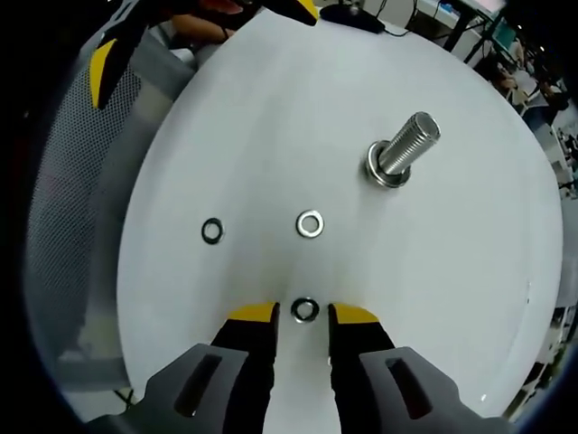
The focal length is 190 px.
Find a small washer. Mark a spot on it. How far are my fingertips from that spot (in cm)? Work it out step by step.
Where the fingertips would meet: at (301, 309), depth ≈ 12.5 cm
Small washer: at (310, 234), depth ≈ 12.8 cm
Forward = object depth − fingertip depth = 12.8 − 12.5 = 0.3 cm
Right of the fingertips ≈ 0.6 cm
Down from the fingertips ≈ -5.3 cm
Straight-line distance = √(forward² + right² + down²) = √(0.3² + 0.6² + (-5.3)²) = 5.3 cm
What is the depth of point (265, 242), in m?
0.13
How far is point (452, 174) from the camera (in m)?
0.13
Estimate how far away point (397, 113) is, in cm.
14.3
